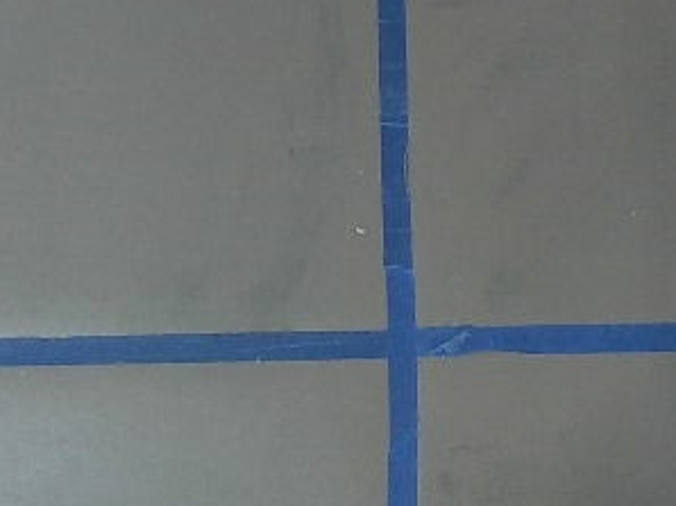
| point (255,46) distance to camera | 37.4 cm |
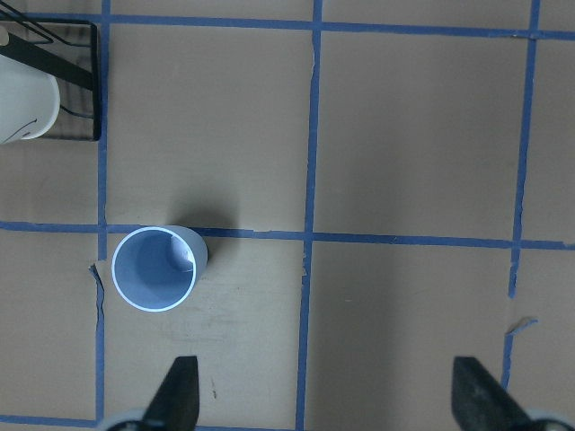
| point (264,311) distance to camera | 49.2 cm |
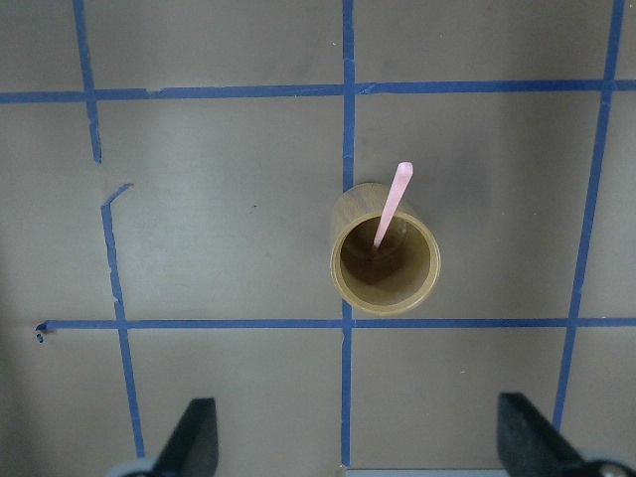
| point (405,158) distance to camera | 44.6 cm |
